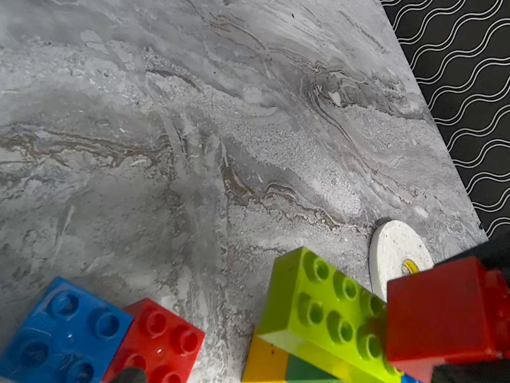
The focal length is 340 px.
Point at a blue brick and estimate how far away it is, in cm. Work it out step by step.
Position in the image: (65, 343)
Opposite edges: (23, 323), (106, 368)
Size in the image = sqrt((106 - 23)^2 + (368 - 323)^2) = 94 px
True size ≈ 3.1 cm
Distance from the camera = focal length * true size / size in the image = 340 * 3.1 / 94 = 11.2 cm
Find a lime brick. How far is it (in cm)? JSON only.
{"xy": [322, 317], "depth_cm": 13.1}
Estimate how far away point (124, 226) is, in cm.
18.5
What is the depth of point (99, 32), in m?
0.21
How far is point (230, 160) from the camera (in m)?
0.25
